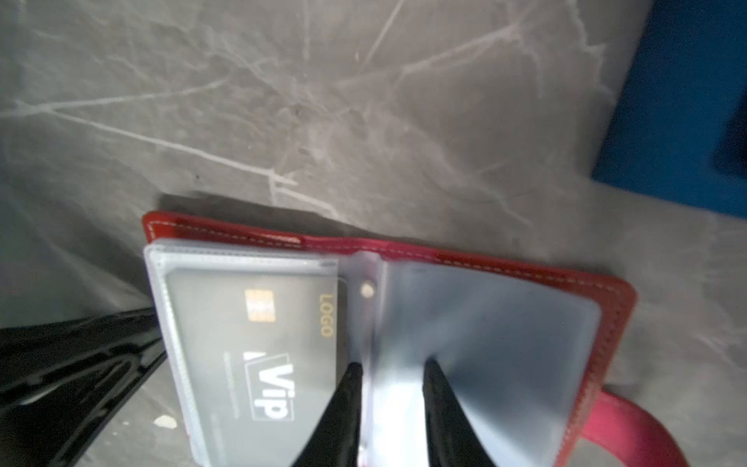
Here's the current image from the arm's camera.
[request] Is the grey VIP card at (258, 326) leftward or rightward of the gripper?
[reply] left
